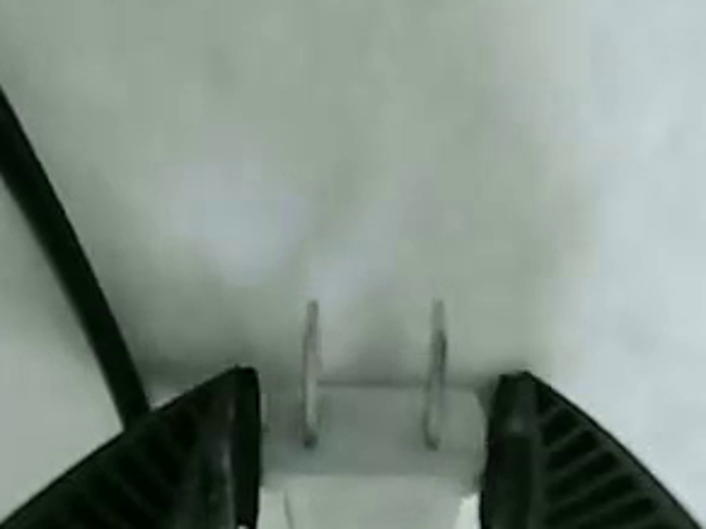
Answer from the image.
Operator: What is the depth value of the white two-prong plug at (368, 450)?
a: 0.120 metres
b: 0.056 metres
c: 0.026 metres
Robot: a
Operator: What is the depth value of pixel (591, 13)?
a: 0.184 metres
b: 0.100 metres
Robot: b
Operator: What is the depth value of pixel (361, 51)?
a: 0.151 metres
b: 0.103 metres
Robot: b
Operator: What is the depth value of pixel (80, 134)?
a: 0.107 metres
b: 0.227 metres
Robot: a
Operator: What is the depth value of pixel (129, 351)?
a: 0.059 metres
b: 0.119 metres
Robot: b
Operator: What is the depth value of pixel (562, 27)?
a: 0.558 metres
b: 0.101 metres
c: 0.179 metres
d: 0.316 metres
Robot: b
